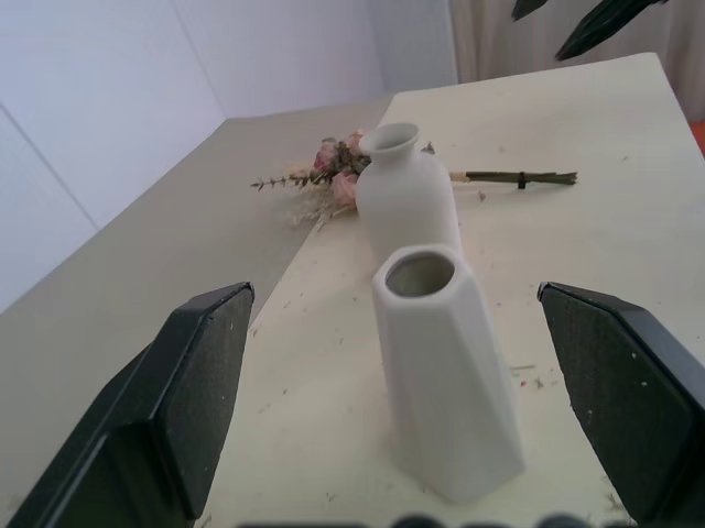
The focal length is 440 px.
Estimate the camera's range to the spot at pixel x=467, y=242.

41.8 cm from the camera.

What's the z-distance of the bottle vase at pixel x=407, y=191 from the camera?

Looks like 31.5 cm.

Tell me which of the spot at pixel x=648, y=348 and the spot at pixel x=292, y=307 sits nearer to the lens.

The spot at pixel x=648, y=348 is closer to the camera.

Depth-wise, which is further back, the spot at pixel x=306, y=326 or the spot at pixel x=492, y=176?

The spot at pixel x=492, y=176, by depth.

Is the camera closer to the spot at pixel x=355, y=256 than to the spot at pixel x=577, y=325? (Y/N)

N.

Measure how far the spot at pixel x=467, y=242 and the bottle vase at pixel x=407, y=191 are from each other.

About 12.9 cm.

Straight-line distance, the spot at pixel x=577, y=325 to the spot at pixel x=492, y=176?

They're about 40.3 cm apart.

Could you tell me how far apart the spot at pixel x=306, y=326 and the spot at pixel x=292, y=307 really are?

That's roughly 3.3 cm.

